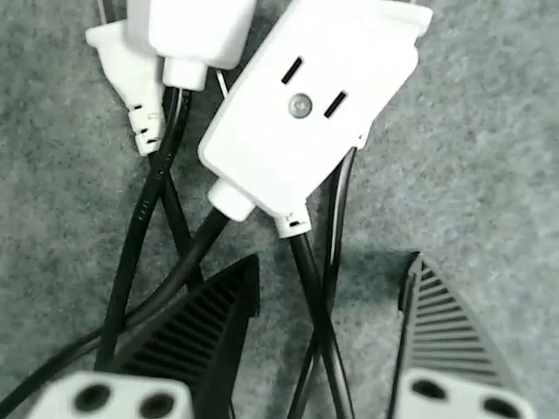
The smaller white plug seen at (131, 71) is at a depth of 9.9 cm.
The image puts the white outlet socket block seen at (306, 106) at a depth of 7.8 cm.
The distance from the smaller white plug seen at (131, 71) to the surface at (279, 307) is 7.3 cm.
